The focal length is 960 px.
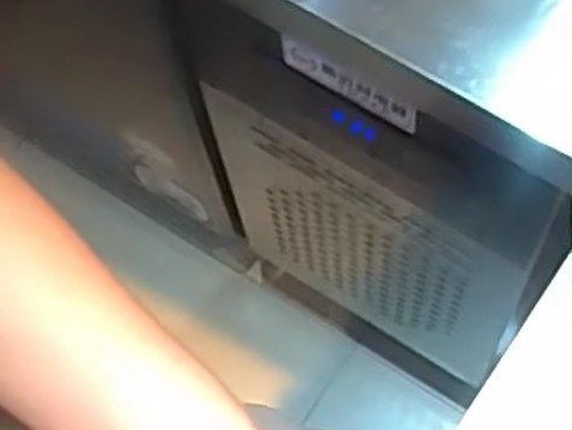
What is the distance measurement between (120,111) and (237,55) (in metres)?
0.323

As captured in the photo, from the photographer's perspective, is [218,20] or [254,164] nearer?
[218,20]

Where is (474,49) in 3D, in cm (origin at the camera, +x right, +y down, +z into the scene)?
(11.4, -9.9, 58.1)

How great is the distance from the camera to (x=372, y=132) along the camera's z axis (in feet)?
2.344

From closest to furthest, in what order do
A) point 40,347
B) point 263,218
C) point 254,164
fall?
point 40,347 → point 254,164 → point 263,218

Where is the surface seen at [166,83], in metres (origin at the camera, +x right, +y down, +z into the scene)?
(-0.108, -0.120, 0.904)

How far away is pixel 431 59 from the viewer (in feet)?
1.908

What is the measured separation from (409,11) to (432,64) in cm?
3.6

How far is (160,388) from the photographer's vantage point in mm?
353

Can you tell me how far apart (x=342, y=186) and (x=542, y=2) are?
1.010 feet

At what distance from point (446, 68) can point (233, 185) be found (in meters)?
0.514

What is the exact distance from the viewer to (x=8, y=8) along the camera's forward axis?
973 mm

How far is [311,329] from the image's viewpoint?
4.489ft

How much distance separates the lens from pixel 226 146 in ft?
3.170

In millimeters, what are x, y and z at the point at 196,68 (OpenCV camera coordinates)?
(-75, -123, 838)

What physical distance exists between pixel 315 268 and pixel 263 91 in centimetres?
35.8

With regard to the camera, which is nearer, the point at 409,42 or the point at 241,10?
the point at 409,42

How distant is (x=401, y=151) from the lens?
0.710 meters

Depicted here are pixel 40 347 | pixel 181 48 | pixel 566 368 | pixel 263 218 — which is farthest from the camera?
pixel 263 218

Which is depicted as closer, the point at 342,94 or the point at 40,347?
the point at 40,347

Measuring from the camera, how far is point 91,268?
1.223 feet

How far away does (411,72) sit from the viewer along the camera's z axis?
593 millimetres

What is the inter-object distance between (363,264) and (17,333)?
0.664 meters
